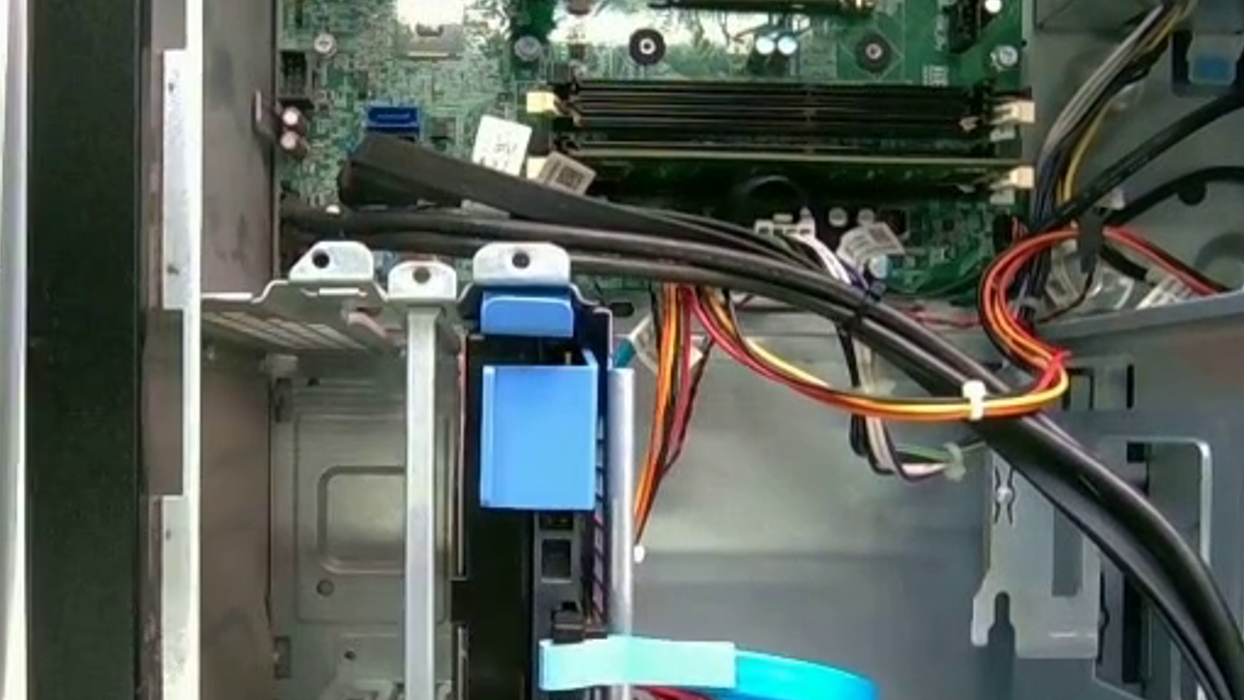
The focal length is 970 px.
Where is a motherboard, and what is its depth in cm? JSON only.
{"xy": [728, 28], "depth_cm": 31.8}
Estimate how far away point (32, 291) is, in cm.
15.8
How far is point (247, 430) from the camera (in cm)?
29.8
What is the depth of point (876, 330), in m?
0.258
